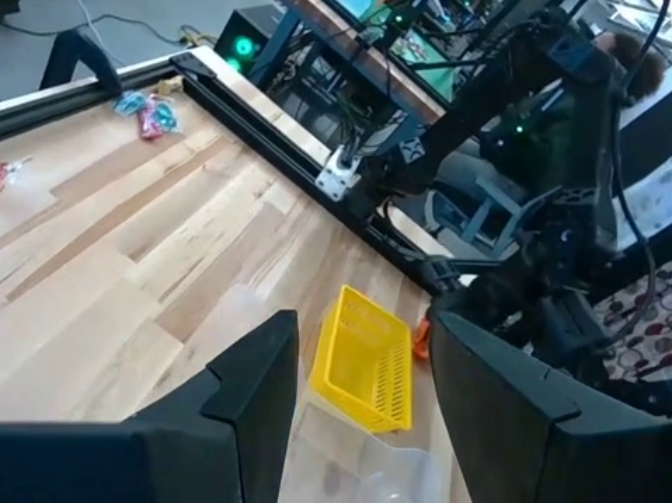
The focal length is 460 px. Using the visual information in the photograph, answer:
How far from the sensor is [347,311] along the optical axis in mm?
574

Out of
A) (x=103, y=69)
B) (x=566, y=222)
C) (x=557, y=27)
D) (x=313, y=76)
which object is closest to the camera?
(x=566, y=222)

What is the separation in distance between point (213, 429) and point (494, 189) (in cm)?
207.0

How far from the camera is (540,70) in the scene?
1.838ft

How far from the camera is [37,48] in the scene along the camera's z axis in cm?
185.1

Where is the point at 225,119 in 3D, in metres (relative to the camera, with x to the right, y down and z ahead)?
(-0.178, -0.211, 0.725)

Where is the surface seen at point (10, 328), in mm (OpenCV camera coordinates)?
(-261, 62, 356)

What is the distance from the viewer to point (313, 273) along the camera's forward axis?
63.3 cm

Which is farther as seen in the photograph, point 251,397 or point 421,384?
point 421,384

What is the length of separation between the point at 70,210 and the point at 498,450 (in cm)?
49.1

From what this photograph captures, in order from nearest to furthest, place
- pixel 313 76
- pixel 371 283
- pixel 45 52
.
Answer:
pixel 371 283 < pixel 45 52 < pixel 313 76

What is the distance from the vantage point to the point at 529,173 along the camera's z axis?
1927mm

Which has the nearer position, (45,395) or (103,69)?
(45,395)

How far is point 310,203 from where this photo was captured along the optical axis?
29.18 inches

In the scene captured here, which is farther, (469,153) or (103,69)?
(469,153)

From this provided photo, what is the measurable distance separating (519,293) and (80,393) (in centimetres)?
45.5

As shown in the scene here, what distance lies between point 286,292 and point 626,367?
8.358 feet

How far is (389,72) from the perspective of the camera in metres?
1.599

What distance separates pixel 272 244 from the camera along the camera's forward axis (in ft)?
2.036

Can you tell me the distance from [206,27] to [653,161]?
344.6cm

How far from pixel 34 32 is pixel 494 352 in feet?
7.956

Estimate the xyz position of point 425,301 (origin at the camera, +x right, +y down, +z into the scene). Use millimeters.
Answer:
(151, 85, 770)

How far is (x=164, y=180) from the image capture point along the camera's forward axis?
22.30 inches
